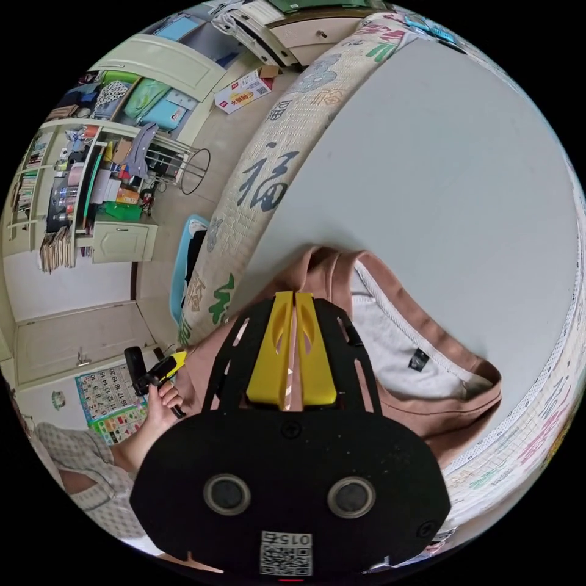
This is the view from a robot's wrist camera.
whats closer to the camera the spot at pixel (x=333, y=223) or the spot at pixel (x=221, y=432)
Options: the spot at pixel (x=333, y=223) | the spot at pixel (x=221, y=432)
the spot at pixel (x=221, y=432)
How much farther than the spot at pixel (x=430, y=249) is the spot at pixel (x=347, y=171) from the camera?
0.9 inches
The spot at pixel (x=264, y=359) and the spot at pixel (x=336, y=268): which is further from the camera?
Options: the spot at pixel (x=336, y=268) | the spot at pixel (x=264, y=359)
the spot at pixel (x=336, y=268)
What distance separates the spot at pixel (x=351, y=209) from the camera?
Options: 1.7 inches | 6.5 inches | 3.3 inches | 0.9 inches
6.5 inches
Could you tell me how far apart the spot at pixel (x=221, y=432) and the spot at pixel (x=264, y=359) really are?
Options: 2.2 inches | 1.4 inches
1.4 inches
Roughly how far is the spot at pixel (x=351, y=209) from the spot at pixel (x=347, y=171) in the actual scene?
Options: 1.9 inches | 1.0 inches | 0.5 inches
1.9 inches
